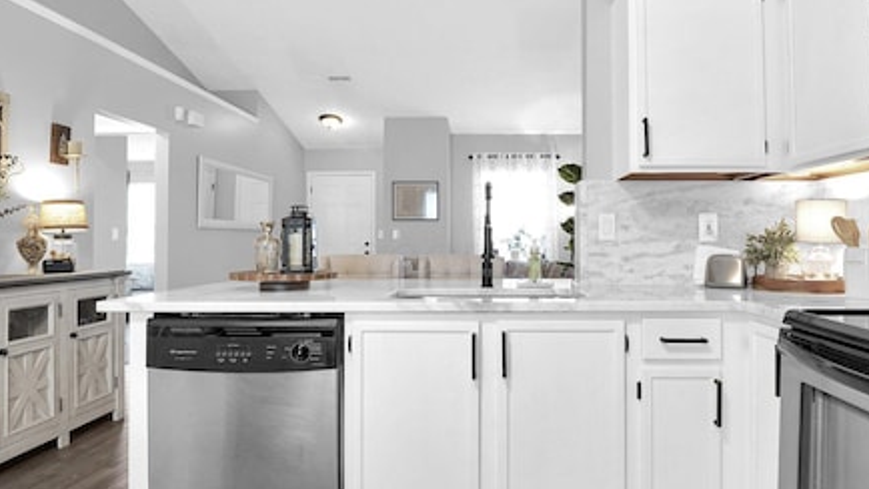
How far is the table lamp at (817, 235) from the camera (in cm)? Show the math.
Endpoints: (820, 198), (820, 280)
Real size: about 29.0 cm
Apparent size = 280 - 198 = 82 px
Focal length: about 690 px
Depth = focal length * real size / apparent size = 690 * 29.0 / 82 = 244.0 cm
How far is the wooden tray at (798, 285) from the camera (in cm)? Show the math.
Endpoints: (752, 283), (844, 286)
Real size: about 32.7 cm
Apparent size = sqrt((844 - 752)^2 + (286 - 283)^2) = 92 px
Depth = focal length * real size / apparent size = 690 * 32.7 / 92 = 245.3 cm
